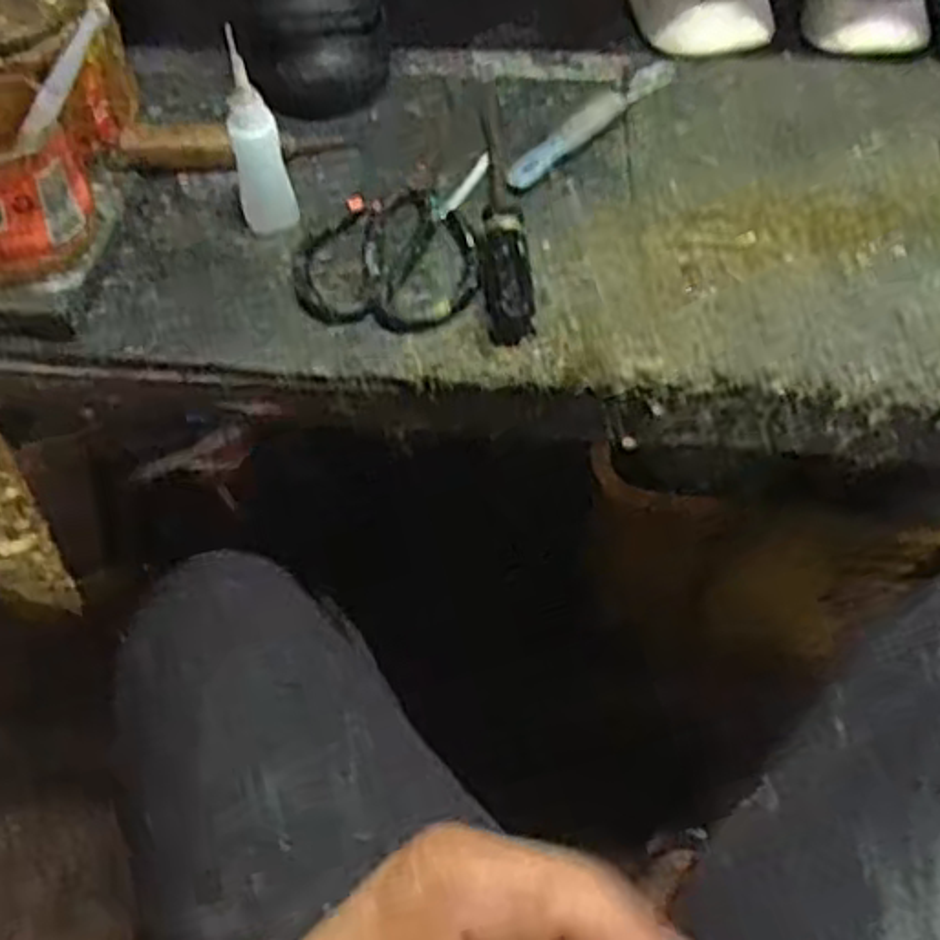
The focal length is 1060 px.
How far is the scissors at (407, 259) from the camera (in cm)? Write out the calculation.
Opposite edges: (302, 309), (487, 153)
Physical size parallel to the image plane ≈ 13.6 cm
Apparent size = sqrt((487 - 302)^2 + (309 - 153)^2) = 242 px
Distance = focal length * physical size / apparent size = 1060 * 13.6 / 242 = 59.6 cm
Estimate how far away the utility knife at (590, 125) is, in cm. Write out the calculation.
Opposite edges: (506, 183), (669, 61)
Physical size parallel to the image plane ≈ 12.4 cm
Apparent size = sqrt((669 - 506)^2 + (183 - 61)^2) = 204 px
Distance = focal length * physical size / apparent size = 1060 * 12.4 / 204 = 64.4 cm
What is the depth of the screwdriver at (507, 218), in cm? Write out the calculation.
Opposite edges: (484, 94), (516, 346)
Physical size parallel to the image plane ≈ 14.4 cm
Apparent size = sqrt((516 - 484)^2 + (346 - 94)^2) = 254 px
Distance = focal length * physical size / apparent size = 1060 * 14.4 / 254 = 60.1 cm
